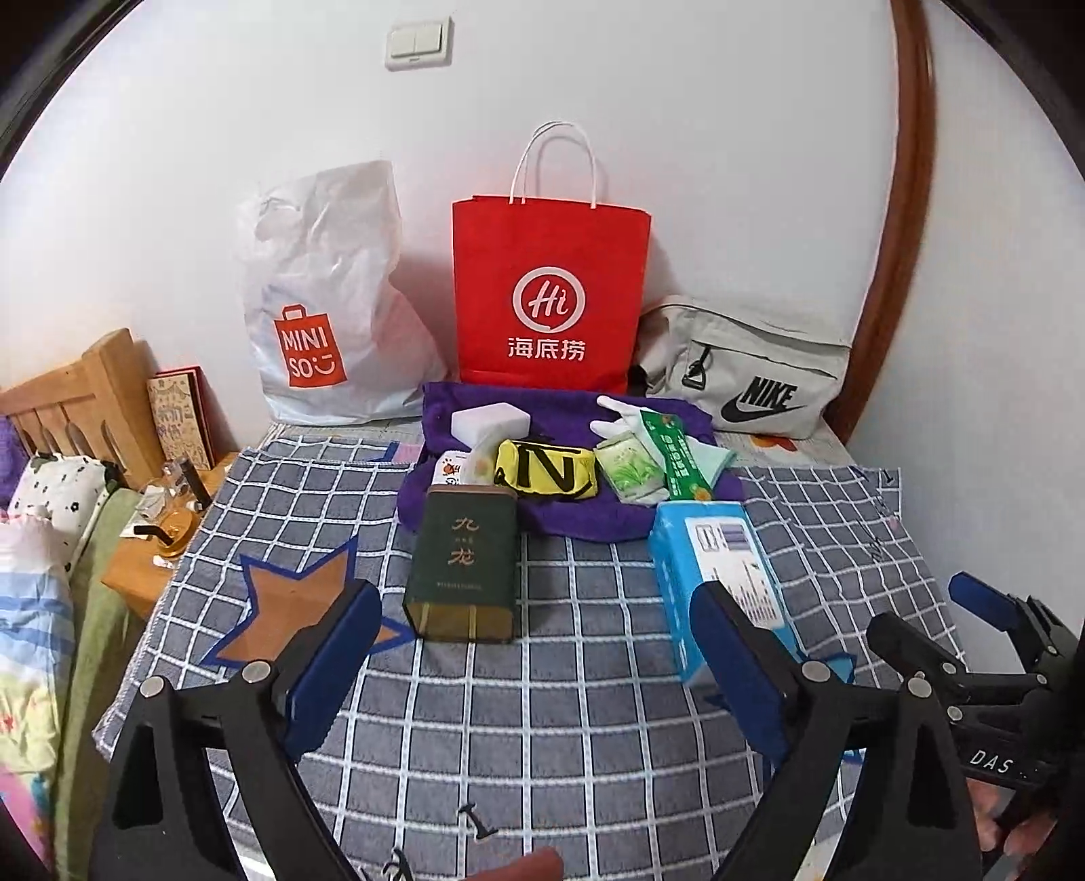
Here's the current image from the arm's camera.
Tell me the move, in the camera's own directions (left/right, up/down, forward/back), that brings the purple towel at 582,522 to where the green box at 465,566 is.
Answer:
Left: 9.4 cm; down: 2.2 cm; back: 8.7 cm.
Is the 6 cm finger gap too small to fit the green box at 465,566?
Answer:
Yes.
